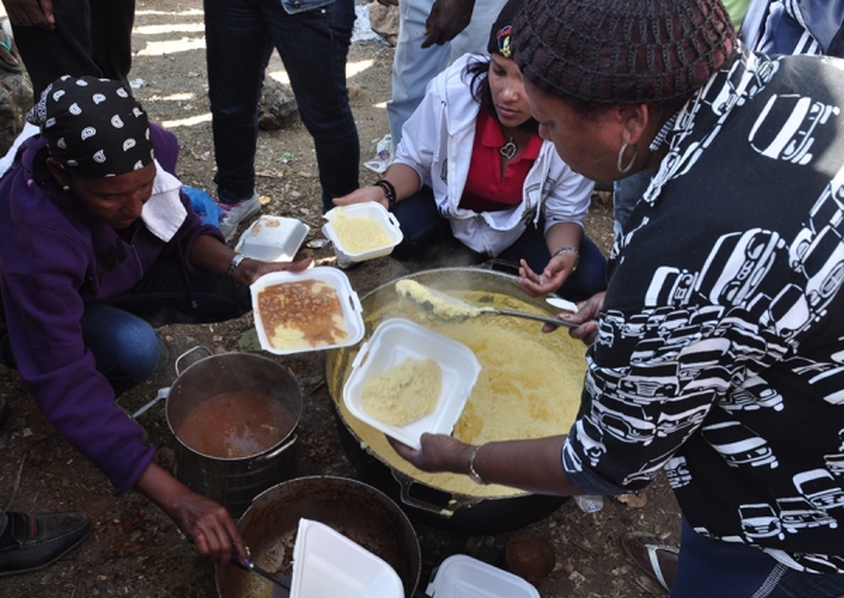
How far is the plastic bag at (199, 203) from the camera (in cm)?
342.2
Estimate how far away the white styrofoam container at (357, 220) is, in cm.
299.8
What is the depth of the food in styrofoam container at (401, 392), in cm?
246.9
